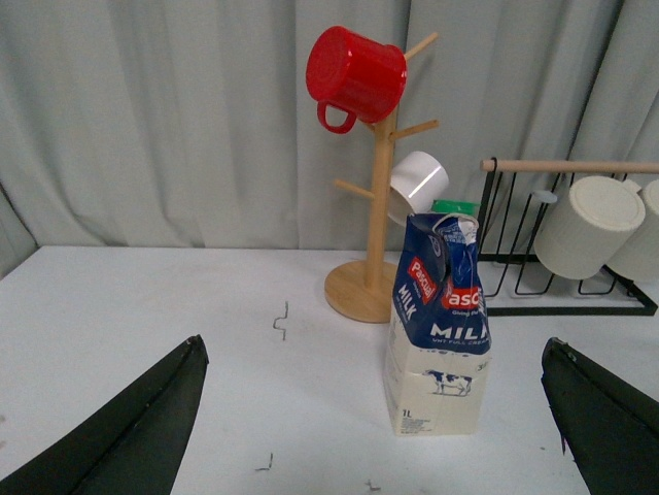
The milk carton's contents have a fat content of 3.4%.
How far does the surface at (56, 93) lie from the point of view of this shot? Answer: I'd say 48.3 centimetres.
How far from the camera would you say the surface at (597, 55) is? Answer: Around 47.8 centimetres.
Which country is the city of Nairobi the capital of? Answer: Nairobi is the capital of Kenya.
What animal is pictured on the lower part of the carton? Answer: A cow
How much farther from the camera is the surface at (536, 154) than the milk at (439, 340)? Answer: I'd say 22.9 centimetres.
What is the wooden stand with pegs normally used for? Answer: It is normally used for hanging mugs.
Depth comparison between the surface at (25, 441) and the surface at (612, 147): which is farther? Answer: I think the surface at (612, 147).
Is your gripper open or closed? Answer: My gripper is open.
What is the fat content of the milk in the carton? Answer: The milk's fat content is 3.4%.
